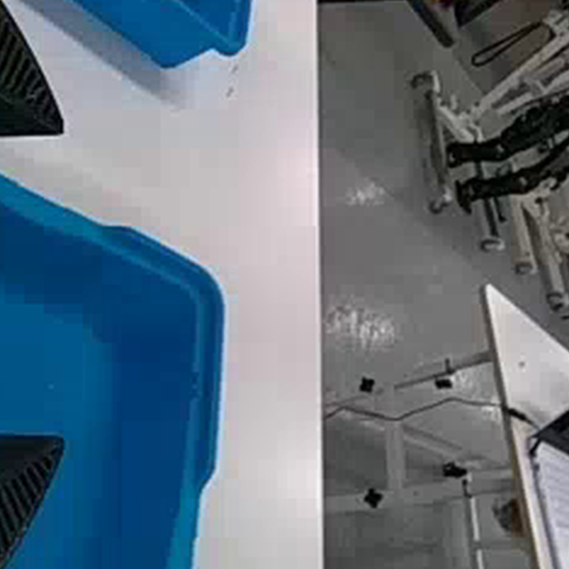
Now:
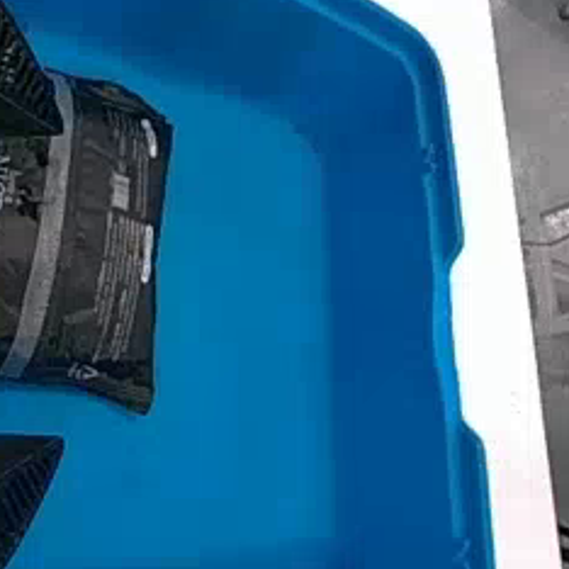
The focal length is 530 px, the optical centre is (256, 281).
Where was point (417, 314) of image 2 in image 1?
[159, 539]
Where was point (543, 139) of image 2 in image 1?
[412, 311]
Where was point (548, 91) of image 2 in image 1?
[417, 269]
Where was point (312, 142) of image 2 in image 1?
[110, 345]
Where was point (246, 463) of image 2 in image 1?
out of view
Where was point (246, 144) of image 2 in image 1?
[37, 346]
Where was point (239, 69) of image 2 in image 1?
[38, 279]
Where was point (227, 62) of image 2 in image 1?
[25, 273]
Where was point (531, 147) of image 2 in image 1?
[401, 316]
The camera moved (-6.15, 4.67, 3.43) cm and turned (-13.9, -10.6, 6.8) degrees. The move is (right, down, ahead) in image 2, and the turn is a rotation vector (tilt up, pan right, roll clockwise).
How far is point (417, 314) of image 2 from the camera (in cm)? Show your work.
Match in image 1: (159, 539)
Lens distortion: small
Corrected for the turn = (159, 539) rotated by (13.9, 10.6, -6.8) degrees = (283, 395)
Shift in x = 283 − 417 = -134 px
Pixels from centre = 283 − 256 = 27 px
Depth = (focal length × move right − pixels from centre × move ahead) ÷ shift = (530 × (-6.15) − 27 × 3.43) ÷ (-134) = (-3259.5 − 92.61) ÷ (-134) = -3352.11 ÷ (-134) = 25.0 cm
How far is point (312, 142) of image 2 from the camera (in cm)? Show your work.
Match in image 1: (110, 345)
Lens distortion: small
Corrected for the turn = (110, 345) rotated by (13.9, 10.6, -6.8) degrees = (213, 226)
Shift in x = 213 − 312 = -99 px
Pixels from centre = 213 − 256 = -43 px
Depth = (focal length × move right − pixels from centre × move ahead) ÷ shift = (530 × (-6.15) − (-43) × 3.43) ÷ (-99) = (-3259.5 − (-147.49)) ÷ (-99) = -3112.01 ÷ (-99) = 31.4 cm
